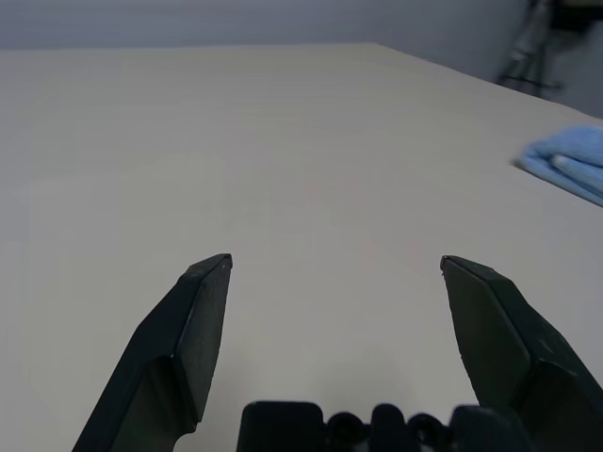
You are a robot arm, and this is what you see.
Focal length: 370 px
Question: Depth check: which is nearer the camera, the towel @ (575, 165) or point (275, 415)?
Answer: point (275, 415)

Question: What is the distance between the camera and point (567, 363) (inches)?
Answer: 2.9 inches

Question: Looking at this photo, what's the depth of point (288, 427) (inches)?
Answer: 2.4 inches

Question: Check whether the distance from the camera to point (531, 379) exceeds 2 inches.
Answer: yes

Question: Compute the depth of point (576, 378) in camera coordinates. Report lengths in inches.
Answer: 2.7 inches

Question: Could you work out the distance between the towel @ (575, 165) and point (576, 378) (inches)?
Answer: 17.6 inches

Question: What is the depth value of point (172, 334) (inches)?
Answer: 2.9 inches

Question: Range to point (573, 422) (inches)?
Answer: 2.7 inches

